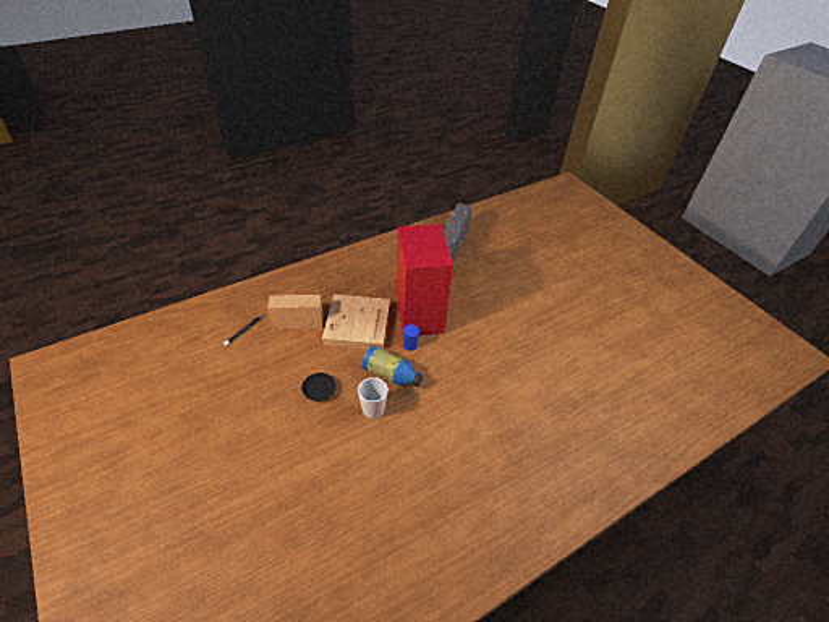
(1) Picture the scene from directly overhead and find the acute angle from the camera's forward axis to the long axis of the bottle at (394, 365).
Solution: 64°.
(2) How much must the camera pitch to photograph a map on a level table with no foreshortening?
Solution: 43°.
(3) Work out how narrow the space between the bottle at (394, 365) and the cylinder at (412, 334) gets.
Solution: 5.6 cm.
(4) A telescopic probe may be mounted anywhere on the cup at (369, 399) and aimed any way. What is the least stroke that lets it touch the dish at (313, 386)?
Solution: 7.0 cm.
